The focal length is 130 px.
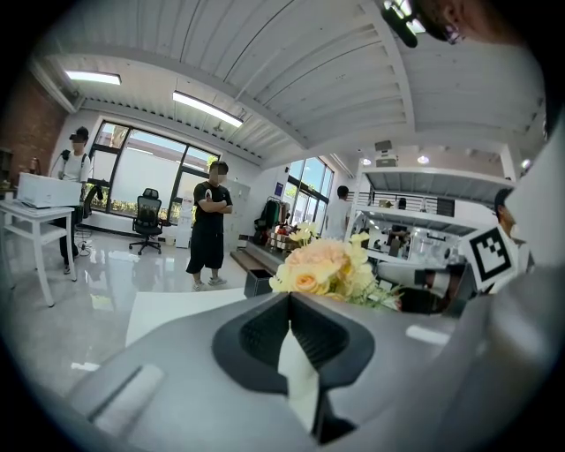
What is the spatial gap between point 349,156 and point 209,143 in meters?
5.907

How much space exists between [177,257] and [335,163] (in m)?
7.323

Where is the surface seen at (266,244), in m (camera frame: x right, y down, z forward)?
(-0.564, 0.495, 3.655)

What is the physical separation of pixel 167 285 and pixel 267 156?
12.059 feet

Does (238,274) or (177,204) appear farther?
(177,204)

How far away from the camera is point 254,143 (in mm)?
2922

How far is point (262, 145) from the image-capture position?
2952 millimetres

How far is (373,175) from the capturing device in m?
1.258

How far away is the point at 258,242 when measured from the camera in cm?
362.7

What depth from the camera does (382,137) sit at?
1.466 metres

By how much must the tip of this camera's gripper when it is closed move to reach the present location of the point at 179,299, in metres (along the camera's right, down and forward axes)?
(-0.372, 0.197, 0.238)

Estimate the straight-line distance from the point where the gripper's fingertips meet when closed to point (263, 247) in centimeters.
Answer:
337.1

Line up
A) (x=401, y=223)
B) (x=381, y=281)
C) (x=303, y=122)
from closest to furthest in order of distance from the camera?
(x=381, y=281)
(x=401, y=223)
(x=303, y=122)

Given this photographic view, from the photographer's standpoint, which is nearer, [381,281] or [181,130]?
[381,281]

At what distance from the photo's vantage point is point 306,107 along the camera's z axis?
5.177ft

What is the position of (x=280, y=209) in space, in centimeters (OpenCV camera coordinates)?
(-18.6, -50.9, 400.1)

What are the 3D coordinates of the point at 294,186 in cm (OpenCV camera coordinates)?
(30.9, -153.8, 500.8)

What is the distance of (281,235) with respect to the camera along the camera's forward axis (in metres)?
3.310

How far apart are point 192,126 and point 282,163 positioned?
7.911 ft

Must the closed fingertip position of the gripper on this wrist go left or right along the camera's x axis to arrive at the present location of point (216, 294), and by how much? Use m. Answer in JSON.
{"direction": "left", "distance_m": 0.283}

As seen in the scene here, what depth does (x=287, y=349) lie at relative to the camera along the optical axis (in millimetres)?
294

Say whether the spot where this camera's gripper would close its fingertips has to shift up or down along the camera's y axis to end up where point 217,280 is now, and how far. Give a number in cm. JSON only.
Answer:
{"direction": "down", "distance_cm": 73.2}

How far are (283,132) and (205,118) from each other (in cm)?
171.9

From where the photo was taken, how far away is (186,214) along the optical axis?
2.516 meters

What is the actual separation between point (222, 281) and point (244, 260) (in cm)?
87.9

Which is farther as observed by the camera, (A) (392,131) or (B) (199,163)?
(B) (199,163)

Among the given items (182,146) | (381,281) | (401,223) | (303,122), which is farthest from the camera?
(182,146)
